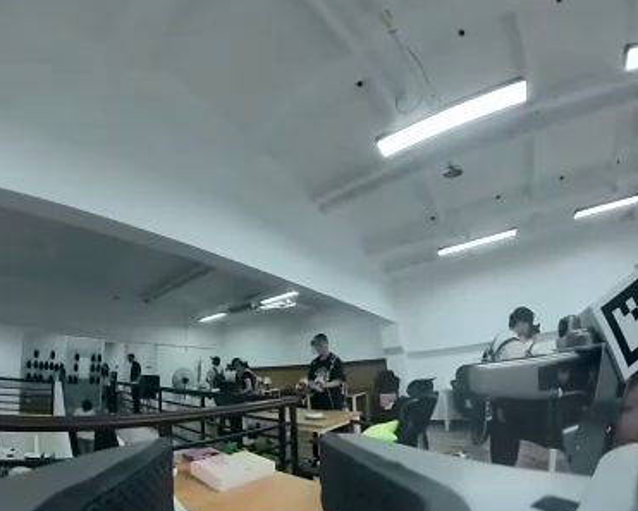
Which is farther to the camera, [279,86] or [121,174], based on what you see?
[279,86]

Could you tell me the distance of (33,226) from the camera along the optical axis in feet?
7.981

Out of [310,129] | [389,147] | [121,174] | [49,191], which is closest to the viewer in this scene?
[49,191]

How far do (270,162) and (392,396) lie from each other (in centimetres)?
452.0

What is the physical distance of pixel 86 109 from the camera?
1.247 meters

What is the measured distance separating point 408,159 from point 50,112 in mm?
3316

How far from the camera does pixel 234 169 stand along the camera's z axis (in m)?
2.406

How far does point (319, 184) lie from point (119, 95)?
8.148 feet

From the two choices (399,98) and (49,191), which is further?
(399,98)

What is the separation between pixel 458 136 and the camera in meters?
2.815

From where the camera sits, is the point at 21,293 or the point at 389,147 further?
the point at 21,293

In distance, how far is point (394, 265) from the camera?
5.450m

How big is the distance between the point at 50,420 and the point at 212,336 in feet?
19.205

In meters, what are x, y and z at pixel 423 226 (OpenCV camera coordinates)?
(1.787, -0.523, 4.579)

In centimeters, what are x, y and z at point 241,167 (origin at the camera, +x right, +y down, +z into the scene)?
(-72.7, -89.4, 250.9)

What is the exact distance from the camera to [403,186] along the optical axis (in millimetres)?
3663

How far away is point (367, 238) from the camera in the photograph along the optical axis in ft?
15.617

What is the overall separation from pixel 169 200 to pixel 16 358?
19.829 feet

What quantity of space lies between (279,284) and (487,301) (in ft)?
13.498

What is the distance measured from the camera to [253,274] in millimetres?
2266

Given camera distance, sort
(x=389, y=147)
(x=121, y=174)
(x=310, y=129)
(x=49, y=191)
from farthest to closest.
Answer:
1. (x=310, y=129)
2. (x=389, y=147)
3. (x=121, y=174)
4. (x=49, y=191)

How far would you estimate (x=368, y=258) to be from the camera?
4858 mm

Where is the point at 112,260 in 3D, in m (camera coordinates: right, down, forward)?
(-3.759, -0.064, 3.858)
